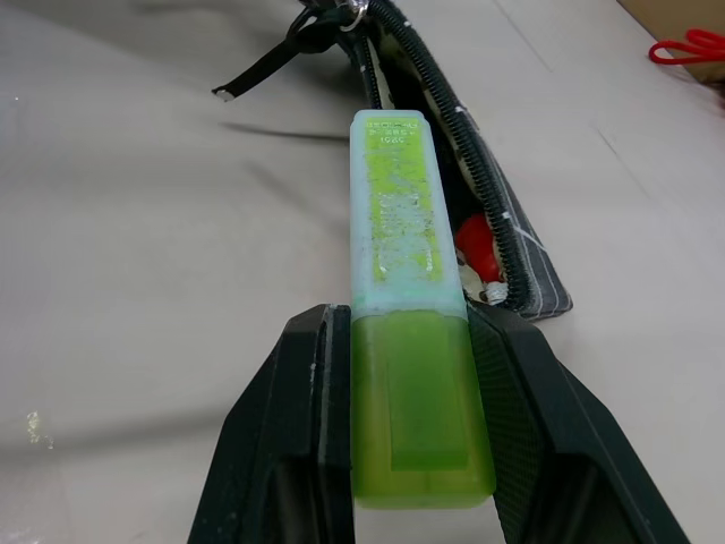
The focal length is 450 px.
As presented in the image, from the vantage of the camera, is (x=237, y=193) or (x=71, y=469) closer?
(x=71, y=469)

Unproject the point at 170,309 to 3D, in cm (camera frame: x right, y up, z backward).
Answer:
(-7.0, -1.5, -17.0)

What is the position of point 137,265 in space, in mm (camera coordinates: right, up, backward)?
(-86, 2, -176)

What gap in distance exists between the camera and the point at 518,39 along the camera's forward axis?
0.377 m

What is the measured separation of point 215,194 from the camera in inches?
8.01

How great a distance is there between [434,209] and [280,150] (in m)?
0.141

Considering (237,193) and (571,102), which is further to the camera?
(571,102)

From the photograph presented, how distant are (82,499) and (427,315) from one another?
0.124 m

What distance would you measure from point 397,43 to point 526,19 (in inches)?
11.16

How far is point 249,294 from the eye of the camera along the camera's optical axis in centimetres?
18.3

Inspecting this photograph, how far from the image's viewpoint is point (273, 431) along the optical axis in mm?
60

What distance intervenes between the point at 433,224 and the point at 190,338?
0.353ft

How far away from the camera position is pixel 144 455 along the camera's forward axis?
0.144 metres

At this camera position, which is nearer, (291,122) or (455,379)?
(455,379)

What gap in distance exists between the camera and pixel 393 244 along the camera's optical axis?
0.100 meters

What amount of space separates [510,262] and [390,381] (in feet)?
0.282

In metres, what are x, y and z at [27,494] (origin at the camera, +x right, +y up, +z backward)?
(-0.097, -0.066, -0.131)

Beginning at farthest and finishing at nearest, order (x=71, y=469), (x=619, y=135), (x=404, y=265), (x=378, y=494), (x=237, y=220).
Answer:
(x=619, y=135)
(x=237, y=220)
(x=71, y=469)
(x=404, y=265)
(x=378, y=494)

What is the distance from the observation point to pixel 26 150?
188mm

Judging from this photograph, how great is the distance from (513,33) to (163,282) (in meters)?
0.359

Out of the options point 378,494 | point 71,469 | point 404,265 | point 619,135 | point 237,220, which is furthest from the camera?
point 619,135

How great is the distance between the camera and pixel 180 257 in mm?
183

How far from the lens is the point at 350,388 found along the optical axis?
75mm
